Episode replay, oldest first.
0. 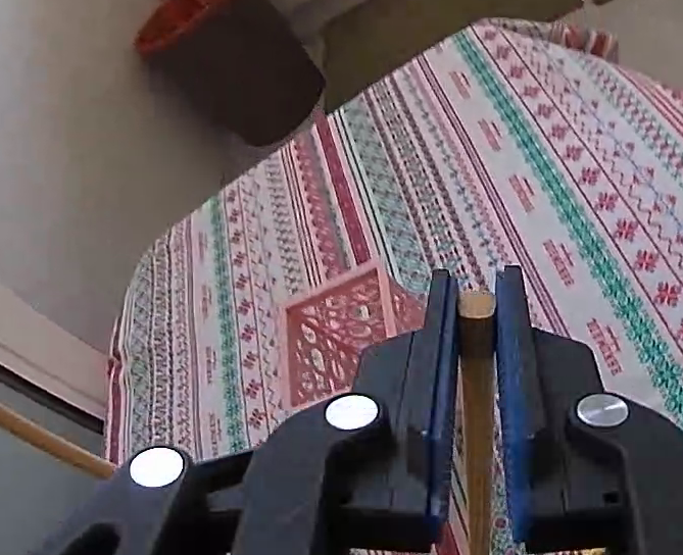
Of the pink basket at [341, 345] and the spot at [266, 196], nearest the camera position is the pink basket at [341, 345].
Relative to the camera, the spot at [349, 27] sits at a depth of 48.8 inches.
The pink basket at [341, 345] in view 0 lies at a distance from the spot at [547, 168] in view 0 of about 8.2 inches.
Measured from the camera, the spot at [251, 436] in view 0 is 19.2 inches away.
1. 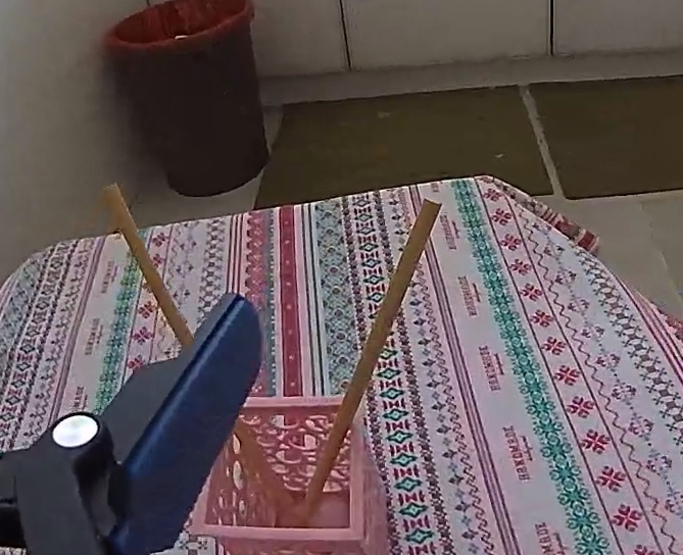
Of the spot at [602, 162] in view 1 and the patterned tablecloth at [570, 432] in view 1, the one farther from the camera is the spot at [602, 162] in view 1.
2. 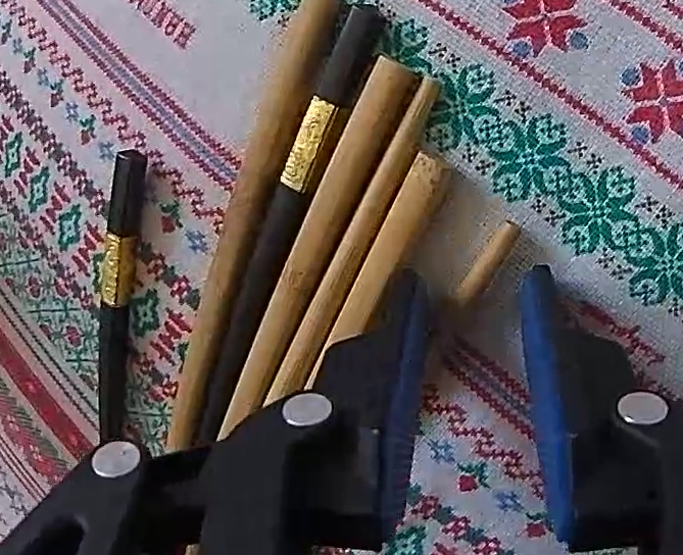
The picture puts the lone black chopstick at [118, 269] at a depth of 6.3 inches.
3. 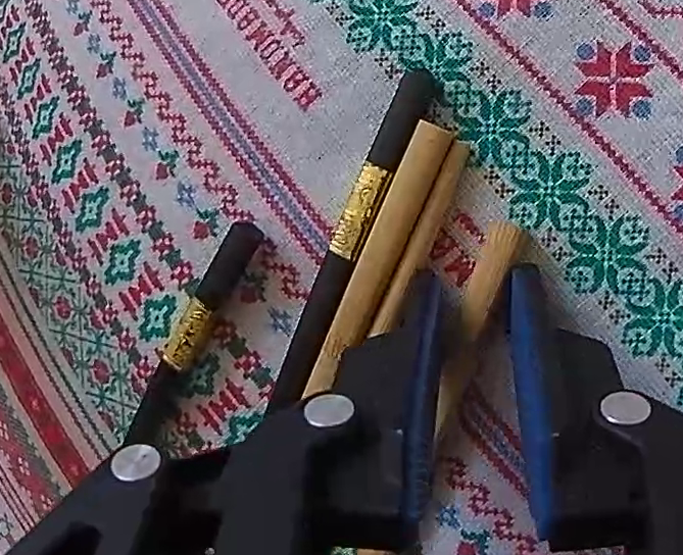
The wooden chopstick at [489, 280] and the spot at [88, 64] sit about 5.0 inches from each other.
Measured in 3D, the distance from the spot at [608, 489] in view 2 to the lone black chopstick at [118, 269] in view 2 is 5.1 inches.
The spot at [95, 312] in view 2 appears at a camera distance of 7.0 inches.
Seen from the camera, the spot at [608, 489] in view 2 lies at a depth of 2.8 inches.
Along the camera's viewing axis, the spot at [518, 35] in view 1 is 43.8 inches out.
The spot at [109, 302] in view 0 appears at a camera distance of 33.9 inches.
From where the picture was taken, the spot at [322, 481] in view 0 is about 2.7 inches away.
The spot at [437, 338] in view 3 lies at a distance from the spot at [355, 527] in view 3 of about 1.6 inches.
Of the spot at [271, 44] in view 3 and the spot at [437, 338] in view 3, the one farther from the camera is the spot at [271, 44] in view 3.
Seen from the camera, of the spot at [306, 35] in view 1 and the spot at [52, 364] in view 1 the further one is the spot at [306, 35] in view 1.
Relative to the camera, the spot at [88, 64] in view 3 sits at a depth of 6.5 inches.
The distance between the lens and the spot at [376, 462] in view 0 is 3.0 inches.
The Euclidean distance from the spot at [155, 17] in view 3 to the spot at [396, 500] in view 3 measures 5.4 inches.
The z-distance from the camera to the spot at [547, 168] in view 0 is 17.4 inches.
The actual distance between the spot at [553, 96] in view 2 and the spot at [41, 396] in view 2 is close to 7.5 inches.
